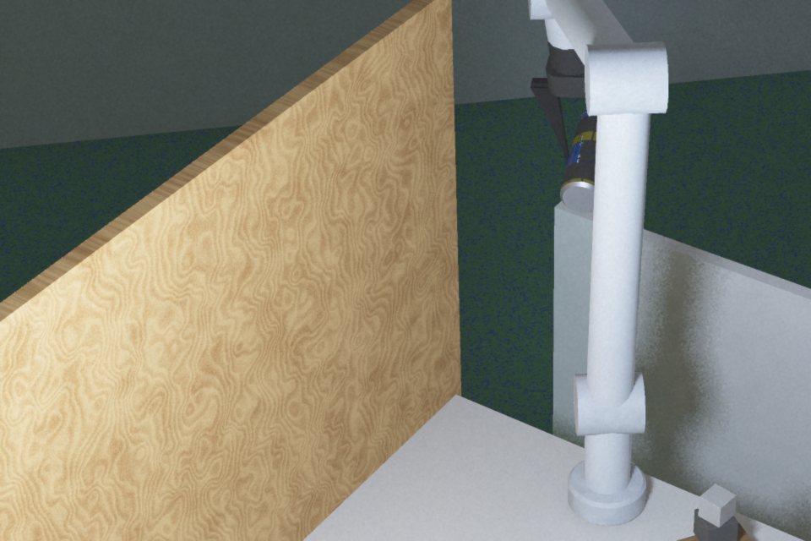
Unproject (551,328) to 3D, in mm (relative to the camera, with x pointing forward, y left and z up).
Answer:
(4442, -294, -117)

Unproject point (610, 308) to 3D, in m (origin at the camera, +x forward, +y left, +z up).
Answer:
(2.397, -0.223, -0.041)

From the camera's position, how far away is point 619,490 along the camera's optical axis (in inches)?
102.24

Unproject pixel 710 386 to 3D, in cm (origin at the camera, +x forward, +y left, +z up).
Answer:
(291.5, -40.5, -15.4)

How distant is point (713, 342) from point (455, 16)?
7.383 feet

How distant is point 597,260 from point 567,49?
29.8 centimetres

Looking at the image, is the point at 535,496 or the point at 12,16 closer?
the point at 535,496

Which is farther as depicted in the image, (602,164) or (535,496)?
(535,496)

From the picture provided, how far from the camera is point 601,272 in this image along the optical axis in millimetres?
2365

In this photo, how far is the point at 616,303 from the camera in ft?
7.840

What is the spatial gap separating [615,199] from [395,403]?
520 mm

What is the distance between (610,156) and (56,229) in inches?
107.12

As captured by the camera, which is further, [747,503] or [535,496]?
[747,503]

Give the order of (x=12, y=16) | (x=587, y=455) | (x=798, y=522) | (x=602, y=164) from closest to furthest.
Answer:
1. (x=602, y=164)
2. (x=587, y=455)
3. (x=798, y=522)
4. (x=12, y=16)

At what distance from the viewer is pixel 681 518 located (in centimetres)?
261.0

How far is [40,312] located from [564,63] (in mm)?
774

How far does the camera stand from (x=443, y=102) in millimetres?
2542

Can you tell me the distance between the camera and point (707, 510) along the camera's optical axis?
8.226 feet

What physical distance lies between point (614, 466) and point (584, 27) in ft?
1.837

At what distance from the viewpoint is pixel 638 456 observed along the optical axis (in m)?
3.069

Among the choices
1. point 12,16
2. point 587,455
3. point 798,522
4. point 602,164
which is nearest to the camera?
point 602,164

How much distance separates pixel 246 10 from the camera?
16.150ft

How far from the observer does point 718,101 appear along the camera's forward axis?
201.08 inches
